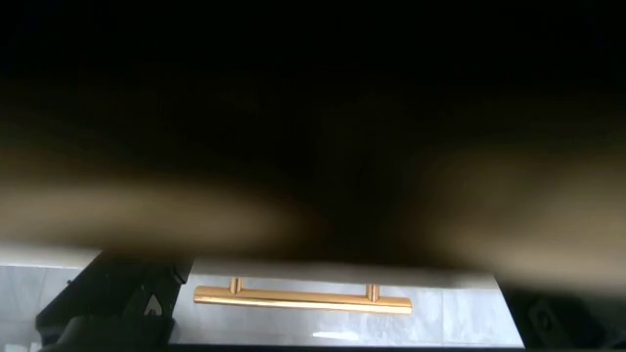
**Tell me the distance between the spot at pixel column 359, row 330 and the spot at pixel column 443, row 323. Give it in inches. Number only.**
7.0

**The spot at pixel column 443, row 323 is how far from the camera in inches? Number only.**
26.2

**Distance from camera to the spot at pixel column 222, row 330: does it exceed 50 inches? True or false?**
False.

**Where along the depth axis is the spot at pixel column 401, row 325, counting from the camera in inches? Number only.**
26.0

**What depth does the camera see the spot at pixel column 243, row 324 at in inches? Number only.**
25.3

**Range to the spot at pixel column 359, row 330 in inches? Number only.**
26.0

